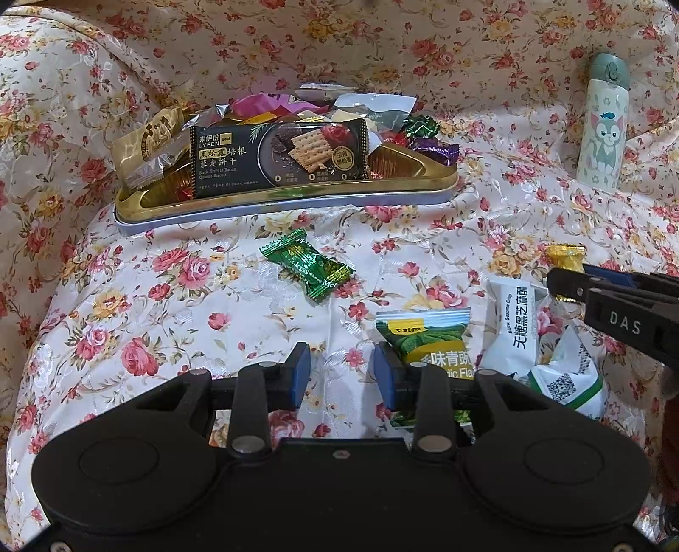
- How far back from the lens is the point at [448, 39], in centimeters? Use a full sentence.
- The camera is separated from the point at [448, 39] by 26.9 centimeters.
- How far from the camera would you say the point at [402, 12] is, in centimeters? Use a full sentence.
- From the lens, the point at [402, 12] is about 24.1 centimeters away.
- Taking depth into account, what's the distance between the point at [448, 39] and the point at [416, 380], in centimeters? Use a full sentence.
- Between the point at [448, 39] and the point at [416, 380], the distance is 36.0 centimeters.
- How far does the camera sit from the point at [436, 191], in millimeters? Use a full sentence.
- Along the camera's viewing axis, the point at [436, 191] is 230 millimeters out.
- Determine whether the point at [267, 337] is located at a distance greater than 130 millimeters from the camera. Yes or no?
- yes
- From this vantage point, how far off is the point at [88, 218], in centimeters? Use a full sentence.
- The point at [88, 218] lies at roughly 23.9 centimeters from the camera.
